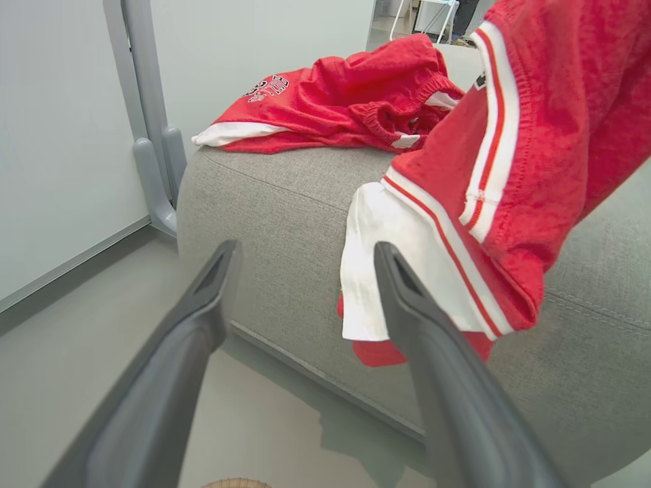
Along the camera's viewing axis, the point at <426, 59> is 33.6 cm out.
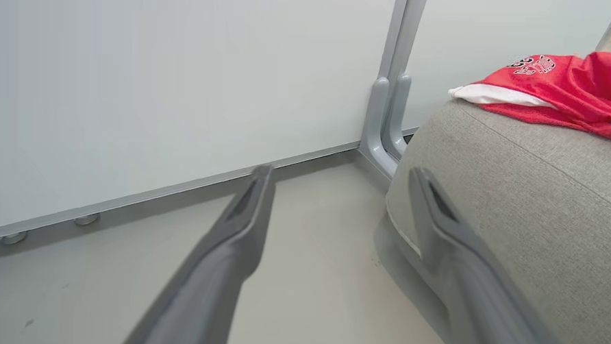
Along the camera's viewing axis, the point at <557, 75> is 40.3 cm out.
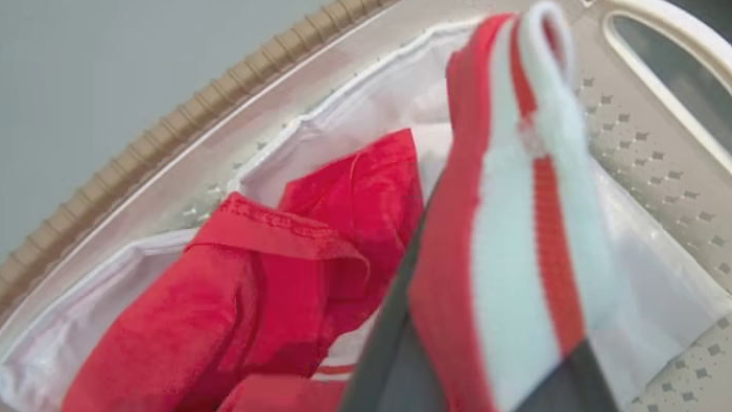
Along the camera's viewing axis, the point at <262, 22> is 36.2 cm out.
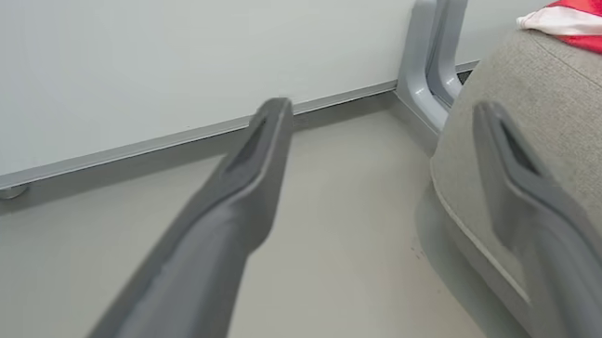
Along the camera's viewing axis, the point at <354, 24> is 64.0 cm out.
